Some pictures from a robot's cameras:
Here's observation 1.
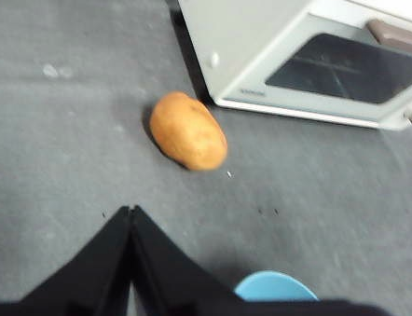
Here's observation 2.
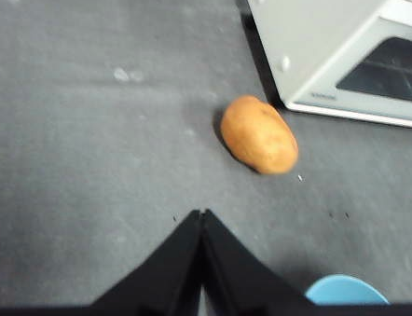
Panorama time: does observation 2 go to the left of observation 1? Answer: yes
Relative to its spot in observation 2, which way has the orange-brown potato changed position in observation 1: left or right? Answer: left
